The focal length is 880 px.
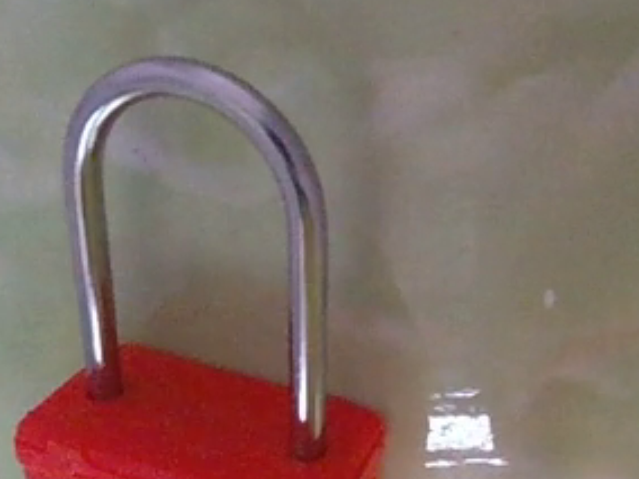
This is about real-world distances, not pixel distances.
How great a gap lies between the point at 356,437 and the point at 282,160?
0.036 m

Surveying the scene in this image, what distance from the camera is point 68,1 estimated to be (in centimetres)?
10.2

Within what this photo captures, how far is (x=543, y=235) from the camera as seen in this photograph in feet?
0.289

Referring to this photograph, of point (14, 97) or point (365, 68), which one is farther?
point (14, 97)

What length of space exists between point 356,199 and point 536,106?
23mm

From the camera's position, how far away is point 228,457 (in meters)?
0.100

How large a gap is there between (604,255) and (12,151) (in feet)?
0.240

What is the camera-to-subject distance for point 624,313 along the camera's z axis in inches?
3.45

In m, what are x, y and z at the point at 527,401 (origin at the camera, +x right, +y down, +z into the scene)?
(0.024, 0.018, 0.097)

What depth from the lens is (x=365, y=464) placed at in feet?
0.330

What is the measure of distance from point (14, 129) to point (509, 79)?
0.205ft

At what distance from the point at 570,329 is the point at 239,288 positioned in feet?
0.132

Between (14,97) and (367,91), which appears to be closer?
(367,91)

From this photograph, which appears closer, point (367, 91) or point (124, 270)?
point (367, 91)

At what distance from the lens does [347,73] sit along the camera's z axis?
90 mm

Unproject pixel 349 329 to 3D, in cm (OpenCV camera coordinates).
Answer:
(0.4, 1.1, 10.4)

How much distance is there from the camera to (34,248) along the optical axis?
0.395 ft

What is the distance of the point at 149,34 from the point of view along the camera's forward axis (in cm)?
9.9

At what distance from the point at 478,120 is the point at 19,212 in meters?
0.063

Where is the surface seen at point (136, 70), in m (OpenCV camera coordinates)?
(-0.018, -0.017, 0.091)

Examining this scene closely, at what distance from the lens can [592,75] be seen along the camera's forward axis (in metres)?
0.080
